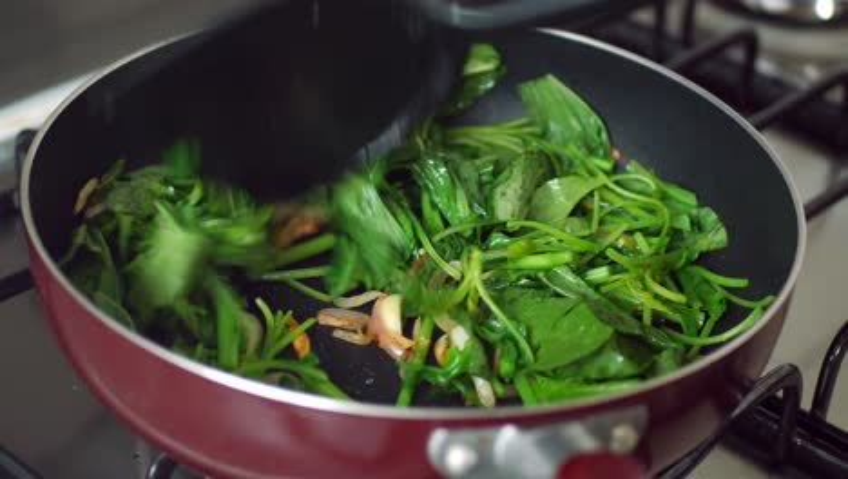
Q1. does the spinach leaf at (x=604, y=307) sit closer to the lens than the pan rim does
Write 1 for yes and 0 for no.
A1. 0

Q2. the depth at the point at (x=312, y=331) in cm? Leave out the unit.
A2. 71.3

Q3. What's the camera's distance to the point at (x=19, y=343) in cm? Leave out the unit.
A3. 72.2

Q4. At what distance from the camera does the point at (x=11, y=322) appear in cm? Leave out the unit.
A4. 72.9

